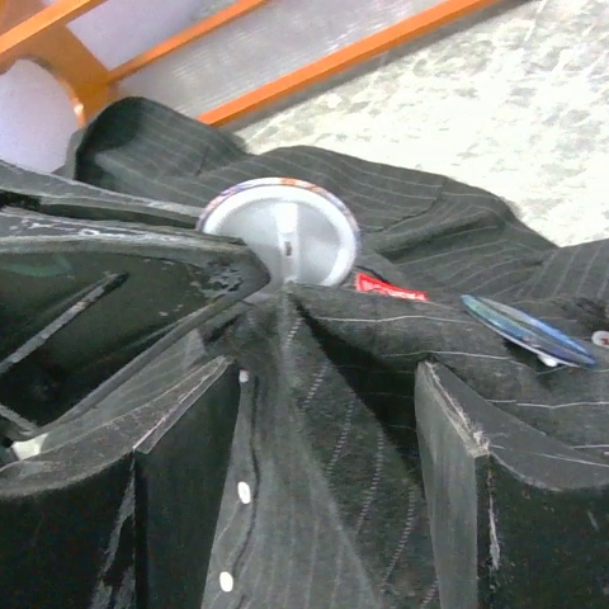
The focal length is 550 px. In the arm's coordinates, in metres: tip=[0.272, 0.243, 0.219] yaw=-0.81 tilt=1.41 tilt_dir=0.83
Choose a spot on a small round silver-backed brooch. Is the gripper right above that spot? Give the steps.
Small round silver-backed brooch: at (279, 229)
Spot straight below the gripper: (327, 371)
Error right in the image: about -0.001 m
Error up in the image: about 0.028 m
Image right, in the arm's axes = (cos(yaw), sin(yaw)) = (cos(-0.81), sin(-0.81)) = (0.689, -0.724)
Image up, in the arm's axes = (-sin(yaw), cos(yaw)) = (0.724, 0.689)
Move = error right * image right + error up * image up = -0.001 * (0.689, -0.724) + 0.028 * (0.724, 0.689) = (0.020, 0.020) m
Target = tip + move = (0.272, 0.243) + (0.020, 0.020) = (0.292, 0.263) m
Length of the move = sqrt(0.020^2 + 0.020^2) = 0.028 m
Lined up (within 0.02 m)? 0.028 >= 0.02, so no
